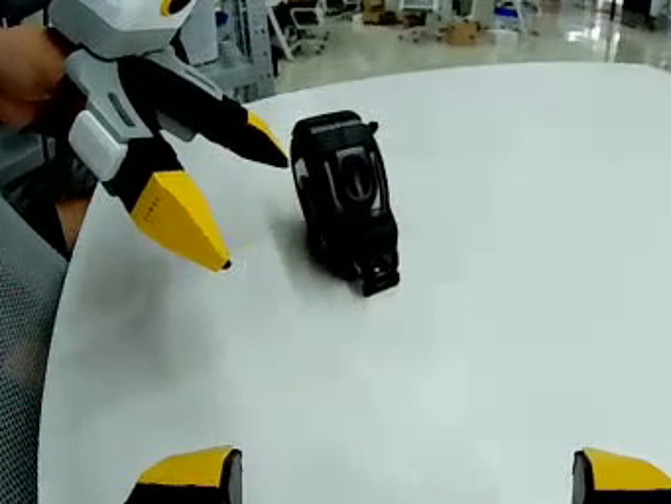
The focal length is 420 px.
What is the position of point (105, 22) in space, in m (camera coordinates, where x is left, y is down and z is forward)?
(0.114, -0.105, 0.153)

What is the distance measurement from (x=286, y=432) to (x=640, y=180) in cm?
37.3

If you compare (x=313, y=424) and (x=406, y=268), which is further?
(x=406, y=268)

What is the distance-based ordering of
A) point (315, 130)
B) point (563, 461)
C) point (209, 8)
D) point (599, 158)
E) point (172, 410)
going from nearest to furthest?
point (563, 461), point (172, 410), point (315, 130), point (599, 158), point (209, 8)

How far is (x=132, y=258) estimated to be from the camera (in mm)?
309

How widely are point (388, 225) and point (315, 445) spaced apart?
0.132m

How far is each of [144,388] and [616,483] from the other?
22.2 centimetres

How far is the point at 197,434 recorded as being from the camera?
0.184 meters

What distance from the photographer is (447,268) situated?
0.831 feet

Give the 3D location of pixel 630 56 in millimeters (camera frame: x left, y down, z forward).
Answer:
(-2991, -2109, 3198)

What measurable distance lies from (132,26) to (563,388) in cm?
27.6

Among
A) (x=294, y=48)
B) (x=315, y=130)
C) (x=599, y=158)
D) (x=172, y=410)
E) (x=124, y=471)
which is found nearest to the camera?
(x=124, y=471)

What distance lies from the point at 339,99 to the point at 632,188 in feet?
1.268

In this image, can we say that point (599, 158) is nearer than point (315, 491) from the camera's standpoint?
No

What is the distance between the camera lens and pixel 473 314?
222mm

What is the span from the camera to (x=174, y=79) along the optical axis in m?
0.230

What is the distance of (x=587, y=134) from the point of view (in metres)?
0.400

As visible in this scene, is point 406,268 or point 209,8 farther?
point 209,8

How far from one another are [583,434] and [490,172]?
0.813 feet

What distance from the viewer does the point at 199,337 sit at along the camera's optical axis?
235 mm

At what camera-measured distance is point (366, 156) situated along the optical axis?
23.4 centimetres

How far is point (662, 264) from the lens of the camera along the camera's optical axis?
0.227 m

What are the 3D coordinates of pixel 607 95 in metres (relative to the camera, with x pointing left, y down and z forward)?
(-0.416, -0.252, 0.519)
